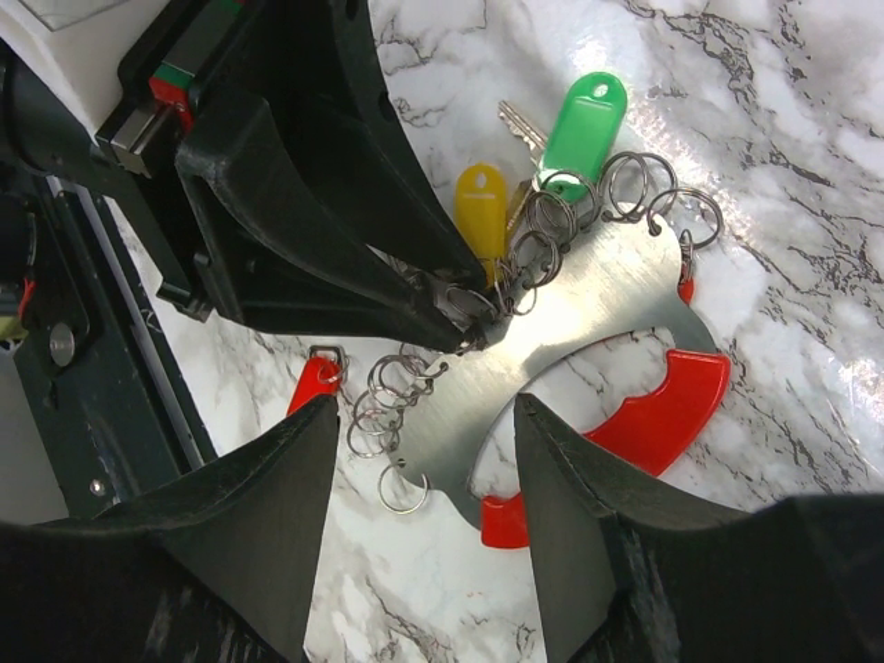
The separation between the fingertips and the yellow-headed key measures 100 millimetres.
